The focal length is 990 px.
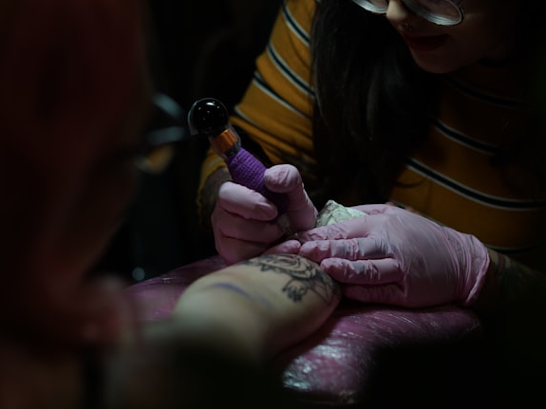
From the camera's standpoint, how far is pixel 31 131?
22.2 inches

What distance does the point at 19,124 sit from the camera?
558 millimetres

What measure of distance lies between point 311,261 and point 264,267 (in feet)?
0.29

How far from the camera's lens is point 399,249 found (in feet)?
3.80

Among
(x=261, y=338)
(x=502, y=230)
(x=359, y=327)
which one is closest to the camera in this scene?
(x=261, y=338)

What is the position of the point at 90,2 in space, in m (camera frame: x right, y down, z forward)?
(-0.11, -0.12, 0.59)

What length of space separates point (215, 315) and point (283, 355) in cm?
12

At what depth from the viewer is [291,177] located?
3.74ft

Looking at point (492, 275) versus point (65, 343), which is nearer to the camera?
point (65, 343)

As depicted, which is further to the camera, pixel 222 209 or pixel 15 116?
pixel 222 209

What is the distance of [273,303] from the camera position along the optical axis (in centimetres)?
101

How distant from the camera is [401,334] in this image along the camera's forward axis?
109 cm

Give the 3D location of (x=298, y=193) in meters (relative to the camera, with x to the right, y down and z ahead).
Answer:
(0.03, -0.01, 1.17)

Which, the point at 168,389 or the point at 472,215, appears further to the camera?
the point at 472,215

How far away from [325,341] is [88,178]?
0.49 metres

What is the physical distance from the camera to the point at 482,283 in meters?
1.20

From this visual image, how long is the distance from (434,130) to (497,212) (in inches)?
5.8

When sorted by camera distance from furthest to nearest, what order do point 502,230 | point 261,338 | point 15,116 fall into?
1. point 502,230
2. point 261,338
3. point 15,116

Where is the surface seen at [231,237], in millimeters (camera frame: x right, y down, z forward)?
(-51, 40, 1200)

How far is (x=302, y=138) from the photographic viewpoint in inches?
57.9

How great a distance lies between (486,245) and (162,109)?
25.9 inches

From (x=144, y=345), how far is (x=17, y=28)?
203 mm

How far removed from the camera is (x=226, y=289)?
3.26 ft
